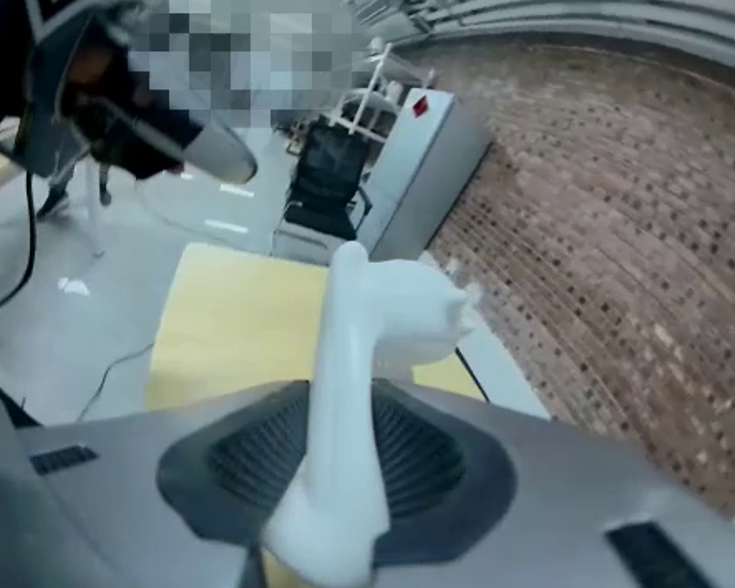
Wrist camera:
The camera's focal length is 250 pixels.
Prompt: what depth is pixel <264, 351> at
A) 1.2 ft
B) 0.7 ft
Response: A

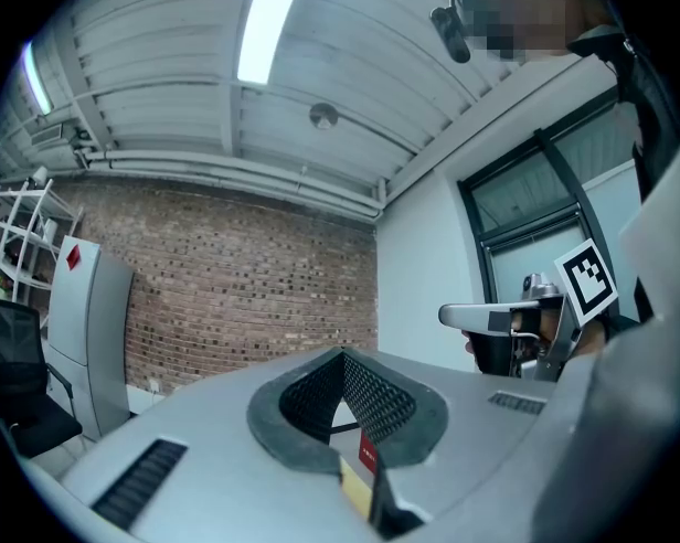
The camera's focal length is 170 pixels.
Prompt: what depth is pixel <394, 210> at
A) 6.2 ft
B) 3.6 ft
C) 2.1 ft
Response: A

